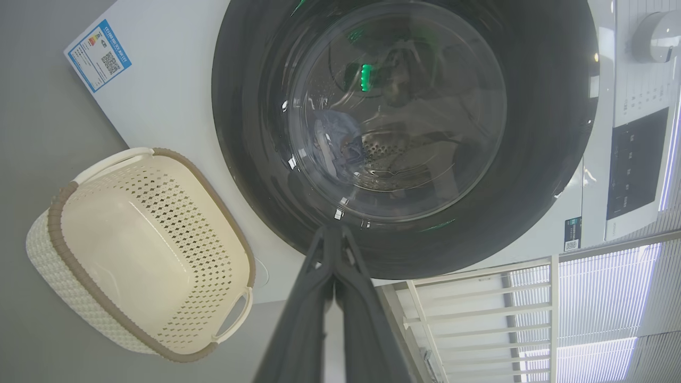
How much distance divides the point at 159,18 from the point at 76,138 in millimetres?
240

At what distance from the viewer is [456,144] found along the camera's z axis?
0.37m

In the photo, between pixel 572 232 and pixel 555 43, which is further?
pixel 572 232

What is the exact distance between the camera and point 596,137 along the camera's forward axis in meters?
0.34

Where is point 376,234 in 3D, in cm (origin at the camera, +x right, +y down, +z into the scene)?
(5.5, 4.9, 42.6)

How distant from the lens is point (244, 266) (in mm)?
507

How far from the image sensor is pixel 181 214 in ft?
1.59

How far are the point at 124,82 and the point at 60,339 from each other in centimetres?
38.3

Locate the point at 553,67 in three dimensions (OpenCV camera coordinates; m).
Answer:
(0.231, -0.151, 0.276)

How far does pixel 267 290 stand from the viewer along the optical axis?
589 mm

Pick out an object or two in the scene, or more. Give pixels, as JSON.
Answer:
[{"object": "white railing", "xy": [553, 319]}]

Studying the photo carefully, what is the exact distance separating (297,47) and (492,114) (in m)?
0.27

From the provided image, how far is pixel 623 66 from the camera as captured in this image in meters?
0.30

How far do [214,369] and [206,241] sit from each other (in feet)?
0.89

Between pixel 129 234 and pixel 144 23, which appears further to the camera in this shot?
pixel 129 234

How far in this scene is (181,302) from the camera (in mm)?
491

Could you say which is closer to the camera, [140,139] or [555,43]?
[555,43]

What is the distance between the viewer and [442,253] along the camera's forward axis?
408mm
